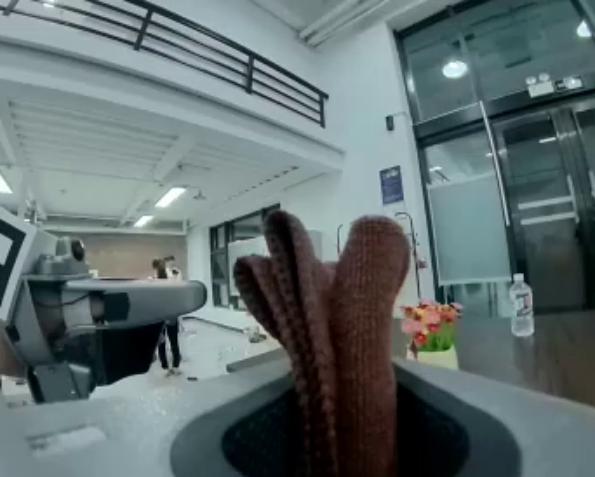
**From the camera, how far is the flower pot @ <432, 335>?**
52 centimeters

**From the camera, how far is the point at <538, 115>?**
192 centimeters

**From the camera, how far is the point at <430, 218>?**
295 centimeters

**From the camera, how far is the point at <447, 277>?**
279 centimeters

**From the camera, how far is the point at <341, 174>?**
358 centimeters

**From the camera, how far is the point at <200, 178>?**
437 centimeters

**depth of the point at <247, 127>**
262 centimeters

**Give me the range from the camera to the point at <315, 79>.**
383 centimeters

